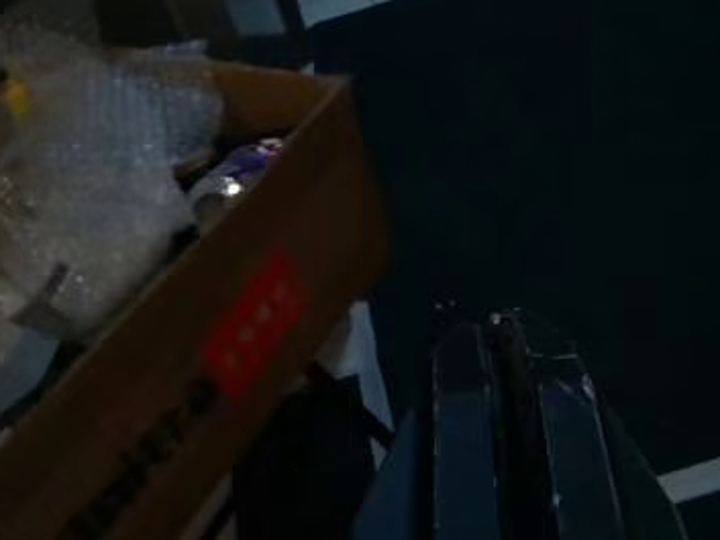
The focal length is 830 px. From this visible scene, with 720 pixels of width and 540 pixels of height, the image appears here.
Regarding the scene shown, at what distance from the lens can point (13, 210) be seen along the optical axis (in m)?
0.592

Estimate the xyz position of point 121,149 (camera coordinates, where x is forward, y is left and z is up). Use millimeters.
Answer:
(596, 165, 84)

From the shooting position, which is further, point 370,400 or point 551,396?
point 370,400

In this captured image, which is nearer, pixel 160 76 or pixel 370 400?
pixel 160 76

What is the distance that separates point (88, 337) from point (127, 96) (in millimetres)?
180

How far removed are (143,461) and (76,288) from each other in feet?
0.410

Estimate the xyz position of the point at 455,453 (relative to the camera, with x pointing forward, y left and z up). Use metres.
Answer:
(0.077, -0.009, -0.017)

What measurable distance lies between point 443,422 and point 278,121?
57.6 cm

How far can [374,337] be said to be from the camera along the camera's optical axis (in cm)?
112.4

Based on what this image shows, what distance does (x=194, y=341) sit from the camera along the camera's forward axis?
1.701ft

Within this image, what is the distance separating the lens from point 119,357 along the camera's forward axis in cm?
47.1

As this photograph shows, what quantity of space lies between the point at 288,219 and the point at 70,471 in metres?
0.202

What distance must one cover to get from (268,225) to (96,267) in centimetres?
11.6

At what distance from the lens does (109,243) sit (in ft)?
1.845

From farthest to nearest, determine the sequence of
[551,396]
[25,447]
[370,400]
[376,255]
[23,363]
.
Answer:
1. [370,400]
2. [376,255]
3. [23,363]
4. [25,447]
5. [551,396]

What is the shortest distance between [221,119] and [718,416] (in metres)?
0.633

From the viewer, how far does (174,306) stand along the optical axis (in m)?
0.496

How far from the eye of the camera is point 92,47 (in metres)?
0.685

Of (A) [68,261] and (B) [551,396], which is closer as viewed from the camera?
(B) [551,396]

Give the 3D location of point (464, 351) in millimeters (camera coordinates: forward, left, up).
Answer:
(90, -11, -9)

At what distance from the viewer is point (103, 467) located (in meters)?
0.485

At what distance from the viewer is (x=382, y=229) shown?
67.4 centimetres

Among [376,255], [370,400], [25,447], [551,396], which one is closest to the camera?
[551,396]
